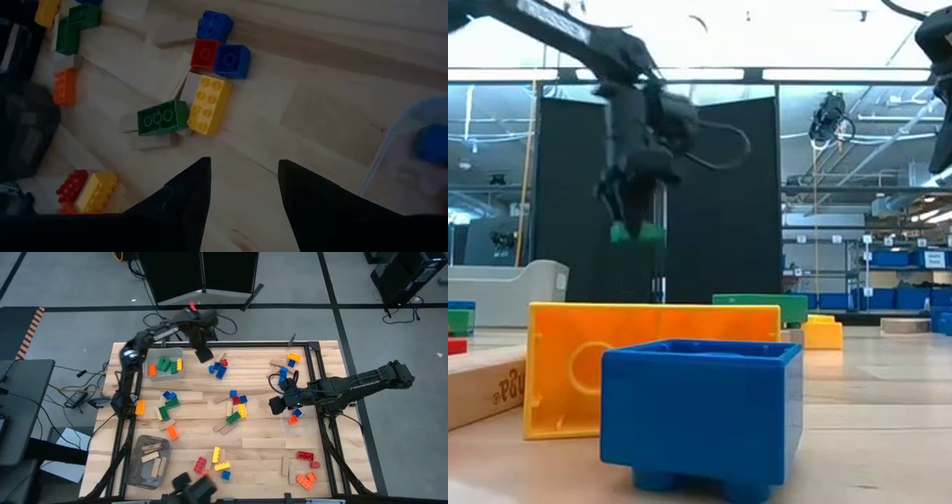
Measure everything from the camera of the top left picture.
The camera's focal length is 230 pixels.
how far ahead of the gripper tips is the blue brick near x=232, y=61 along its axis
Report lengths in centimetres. 15.8 centimetres
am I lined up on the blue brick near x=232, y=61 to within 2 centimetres nope
